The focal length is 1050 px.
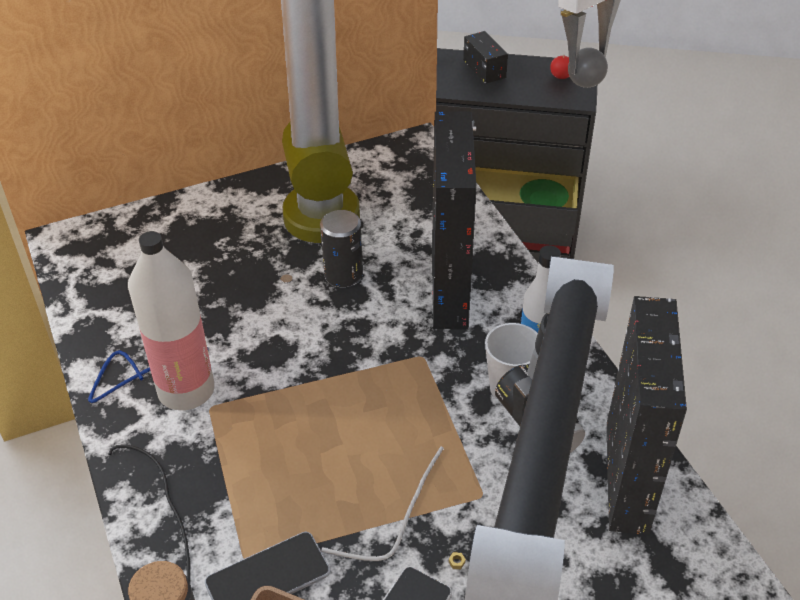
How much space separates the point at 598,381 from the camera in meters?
1.62

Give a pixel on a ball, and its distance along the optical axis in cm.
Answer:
(589, 68), 174.8 cm

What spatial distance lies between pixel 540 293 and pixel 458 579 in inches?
16.60

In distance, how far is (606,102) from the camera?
146.82 inches

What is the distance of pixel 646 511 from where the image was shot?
4.562 ft

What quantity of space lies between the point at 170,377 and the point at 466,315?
0.47 m

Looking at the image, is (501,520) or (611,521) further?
(611,521)

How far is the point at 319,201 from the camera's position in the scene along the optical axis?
1.81 metres

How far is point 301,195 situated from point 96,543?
3.884 ft

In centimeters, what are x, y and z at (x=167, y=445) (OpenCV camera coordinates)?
(-34.2, 21.4, 154.2)

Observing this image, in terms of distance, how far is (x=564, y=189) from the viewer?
3012 millimetres

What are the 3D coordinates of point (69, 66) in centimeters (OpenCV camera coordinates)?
(-53.6, -37.9, 170.2)

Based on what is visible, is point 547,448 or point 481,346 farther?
point 481,346

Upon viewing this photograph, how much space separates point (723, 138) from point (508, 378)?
2.44 metres

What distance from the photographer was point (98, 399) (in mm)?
1598

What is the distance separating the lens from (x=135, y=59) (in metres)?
1.74

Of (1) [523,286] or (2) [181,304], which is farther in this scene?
(1) [523,286]

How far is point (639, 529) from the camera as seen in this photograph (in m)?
1.42
